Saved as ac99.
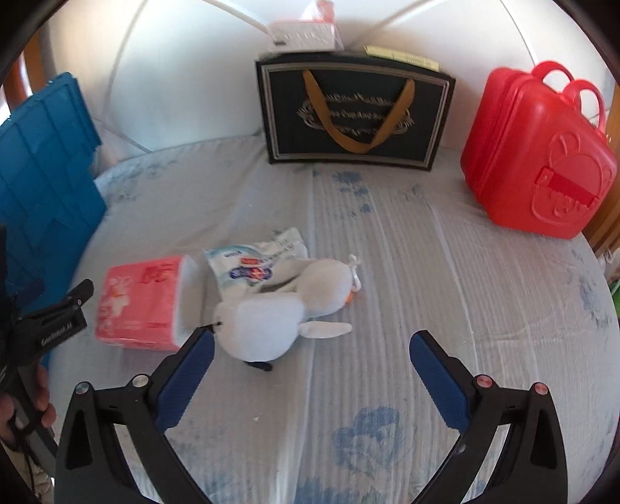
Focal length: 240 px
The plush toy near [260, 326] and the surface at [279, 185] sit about 22.9 cm from each other.
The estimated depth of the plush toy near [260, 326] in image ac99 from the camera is 17.0 cm.
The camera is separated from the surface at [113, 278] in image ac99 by 19.1 cm.
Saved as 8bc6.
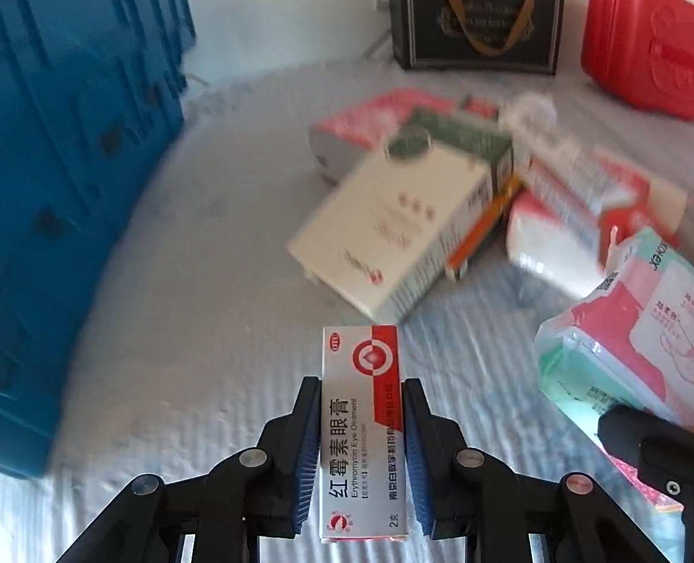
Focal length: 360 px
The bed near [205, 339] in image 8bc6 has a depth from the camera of 22.5 cm.
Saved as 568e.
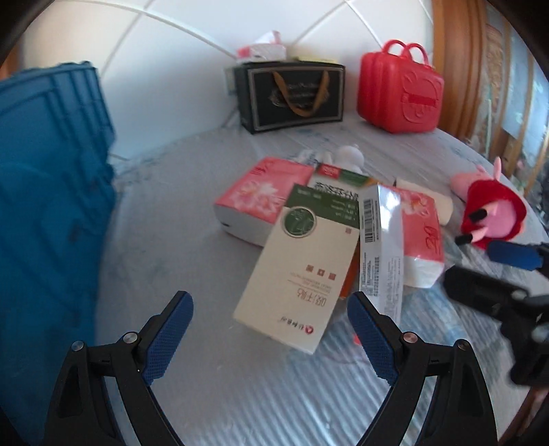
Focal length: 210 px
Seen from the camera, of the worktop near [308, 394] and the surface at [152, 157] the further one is the surface at [152, 157].
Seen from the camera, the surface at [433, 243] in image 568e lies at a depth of 17.2 cm.
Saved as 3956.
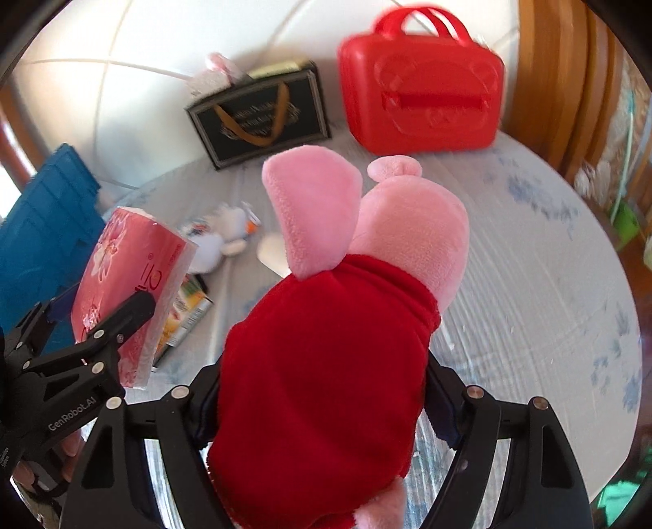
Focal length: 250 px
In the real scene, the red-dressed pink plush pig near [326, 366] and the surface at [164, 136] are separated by 75.1 cm, point to point.
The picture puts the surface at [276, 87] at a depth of 37.4 cm.
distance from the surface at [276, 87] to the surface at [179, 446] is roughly 52.4 cm
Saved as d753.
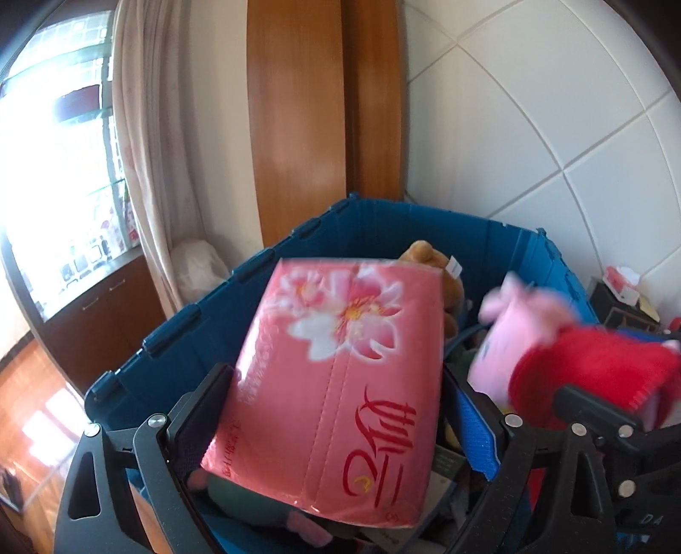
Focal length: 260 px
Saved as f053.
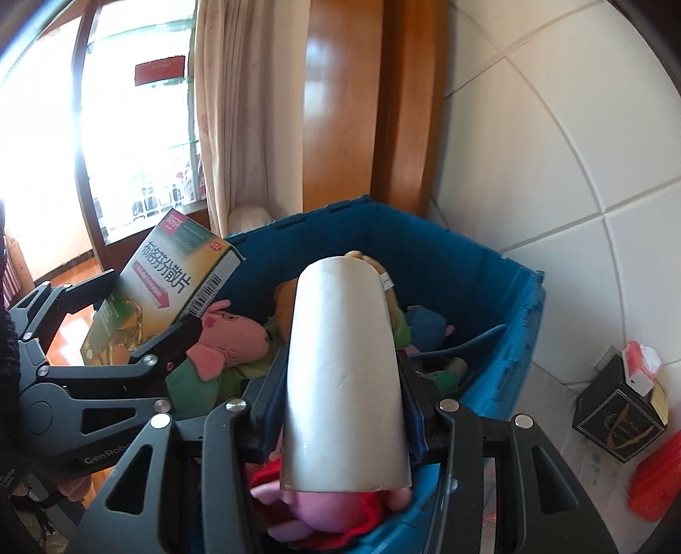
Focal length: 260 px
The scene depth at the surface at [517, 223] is 50.3 cm.
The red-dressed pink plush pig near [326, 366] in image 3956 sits 7.8 cm from the camera.
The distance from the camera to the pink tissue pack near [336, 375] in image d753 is 9.3 cm.
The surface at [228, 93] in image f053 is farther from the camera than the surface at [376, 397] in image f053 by 77.6 cm.
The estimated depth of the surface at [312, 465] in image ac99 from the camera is 14.7 cm.
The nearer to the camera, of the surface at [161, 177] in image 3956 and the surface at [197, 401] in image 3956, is the surface at [197, 401] in image 3956.
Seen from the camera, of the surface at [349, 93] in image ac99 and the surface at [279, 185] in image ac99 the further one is the surface at [279, 185] in image ac99.
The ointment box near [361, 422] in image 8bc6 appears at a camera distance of 10.3 cm.
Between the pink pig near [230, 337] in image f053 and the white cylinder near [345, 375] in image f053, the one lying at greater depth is the pink pig.
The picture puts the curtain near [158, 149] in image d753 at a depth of 79.6 cm.
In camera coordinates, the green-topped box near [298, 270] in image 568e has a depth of 16.9 cm.
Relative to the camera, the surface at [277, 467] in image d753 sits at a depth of 7.5 cm.
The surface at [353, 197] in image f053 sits 67.9 cm from the camera.
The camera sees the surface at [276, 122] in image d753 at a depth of 57.4 cm.
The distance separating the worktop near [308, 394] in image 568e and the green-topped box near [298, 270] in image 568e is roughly 11.3 cm.
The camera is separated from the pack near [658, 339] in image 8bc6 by 8.2 cm.
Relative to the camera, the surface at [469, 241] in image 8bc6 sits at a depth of 21.5 cm.
